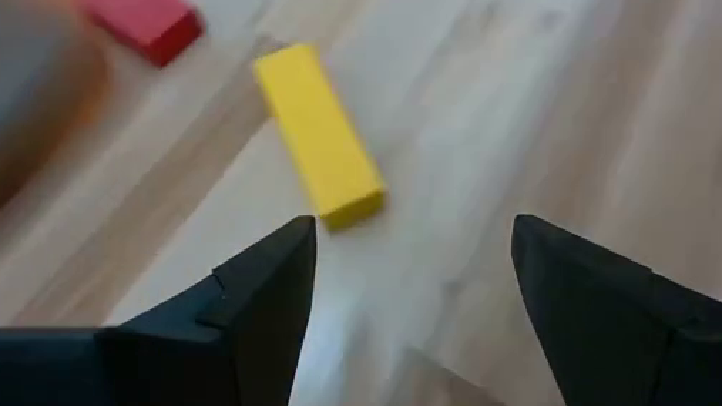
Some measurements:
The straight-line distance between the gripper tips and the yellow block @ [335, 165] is 0.061 m.
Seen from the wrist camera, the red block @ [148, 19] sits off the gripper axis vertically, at 0.045 m up.
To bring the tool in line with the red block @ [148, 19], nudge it left.
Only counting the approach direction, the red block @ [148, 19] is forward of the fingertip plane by 0.115 m.
